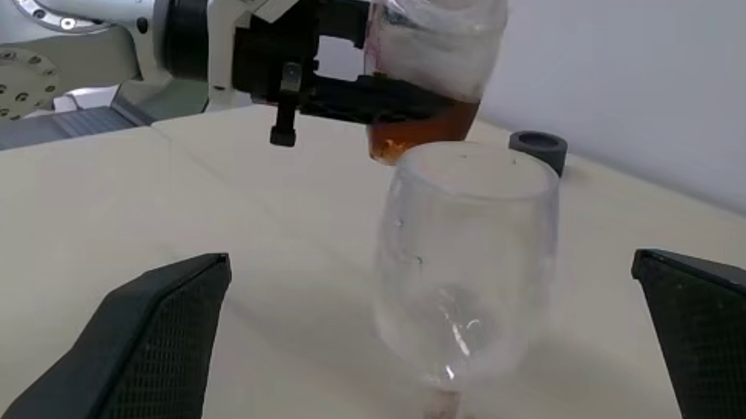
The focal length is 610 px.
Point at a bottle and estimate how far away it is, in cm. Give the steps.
Location: (433, 37)
Endpoints: (370, 21), (496, 54)
Size in the image = √((496 − 370)² + (54 − 21)²) = 130 px
Physical size ≈ 5.8 cm
Depth = focal length × physical size ÷ size in the image = 610 × 5.8 ÷ 130 = 27.2 cm
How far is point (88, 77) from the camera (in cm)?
28.1
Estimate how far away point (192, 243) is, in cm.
47.9
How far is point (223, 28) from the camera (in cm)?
25.6
